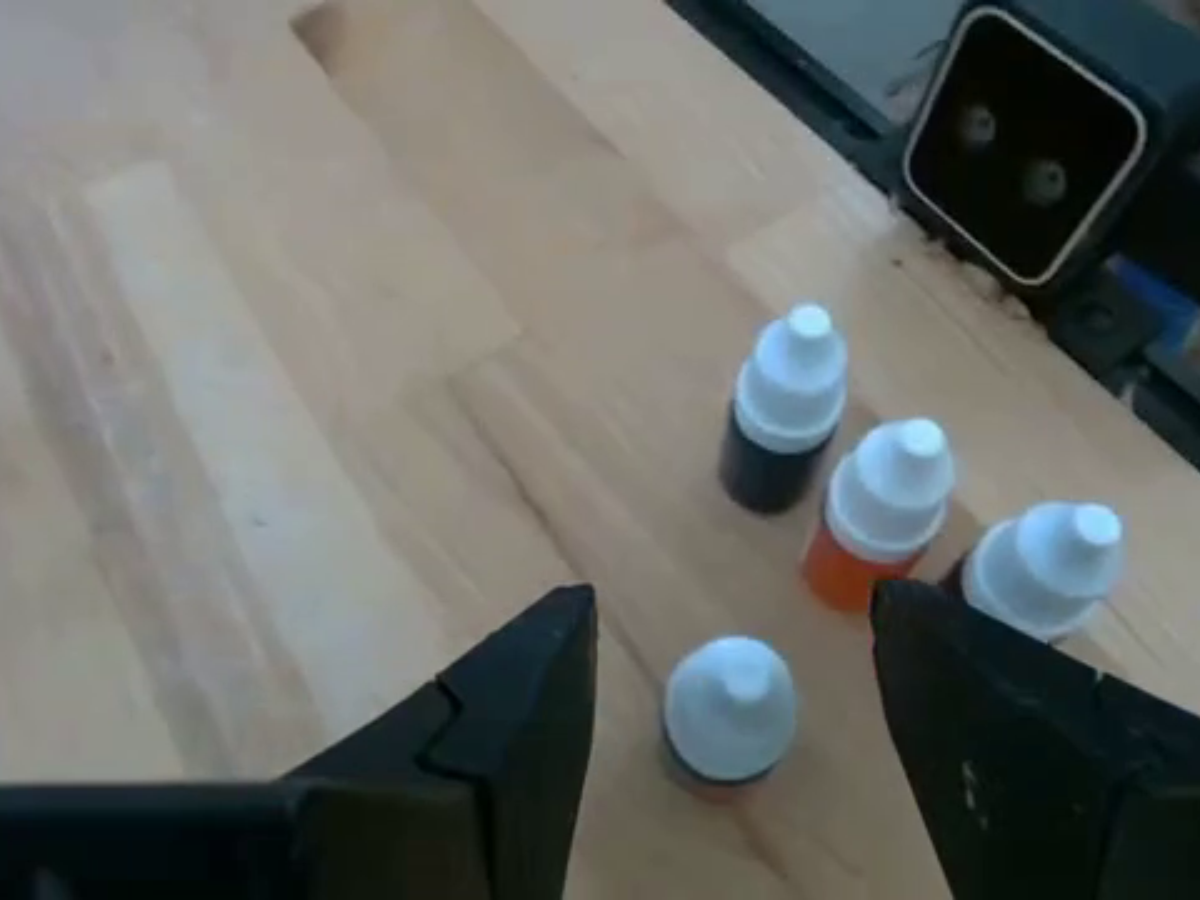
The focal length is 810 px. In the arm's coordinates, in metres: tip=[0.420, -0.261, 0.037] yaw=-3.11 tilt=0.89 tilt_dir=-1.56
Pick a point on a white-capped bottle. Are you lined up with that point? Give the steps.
White-capped bottle: at (1038, 573)
Where the gripper would land, going straight down: (709, 675)
Gap right in the picture ≈ 0.041 m
Gap up in the picture ≈ 0.002 m
Picture right, in the arm's axes = (cos(yaw), sin(yaw)) = (cos(-3.11), sin(-3.11)) = (-1.000, -0.032)
Picture up, in the arm's axes = (-sin(yaw), cos(yaw)) = (0.032, -1.000)
Move = gap right × picture right + gap up × picture up = 0.041 × (-1.000, -0.032) + 0.002 × (0.032, -1.000) = (-0.041, -0.003) m
Goal = tip + move = (0.420, -0.261) + (-0.041, -0.003) = (0.379, -0.264) m
Length of the move = √((-0.041)² + (-0.003)²) = 0.041 m
Lined up (within 0.02 m)? 0.041 ≥ 0.02, so no
